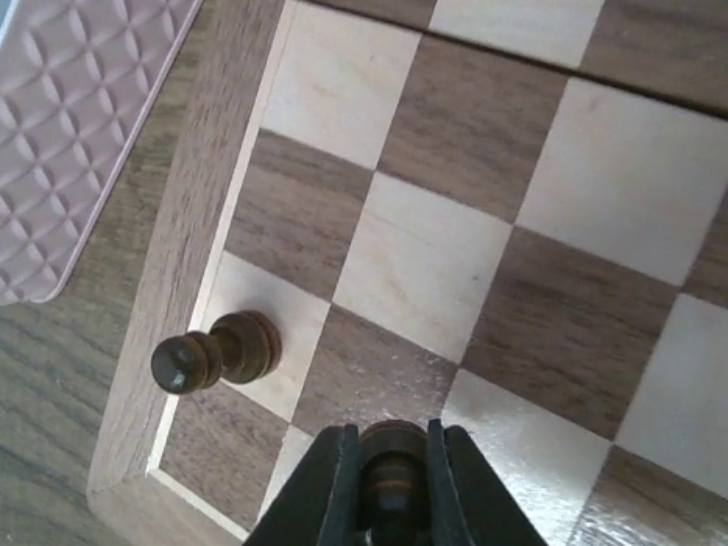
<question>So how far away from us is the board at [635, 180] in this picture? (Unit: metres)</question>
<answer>0.103 metres</answer>
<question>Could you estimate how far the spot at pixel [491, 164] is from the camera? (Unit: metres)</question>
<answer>0.114 metres</answer>
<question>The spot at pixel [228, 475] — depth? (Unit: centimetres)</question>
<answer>14.8 centimetres</answer>
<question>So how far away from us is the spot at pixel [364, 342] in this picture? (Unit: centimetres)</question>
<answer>12.9 centimetres</answer>
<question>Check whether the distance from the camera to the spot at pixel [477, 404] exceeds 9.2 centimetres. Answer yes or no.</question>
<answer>Yes</answer>
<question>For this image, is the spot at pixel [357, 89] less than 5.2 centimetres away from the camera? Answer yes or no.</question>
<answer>No</answer>
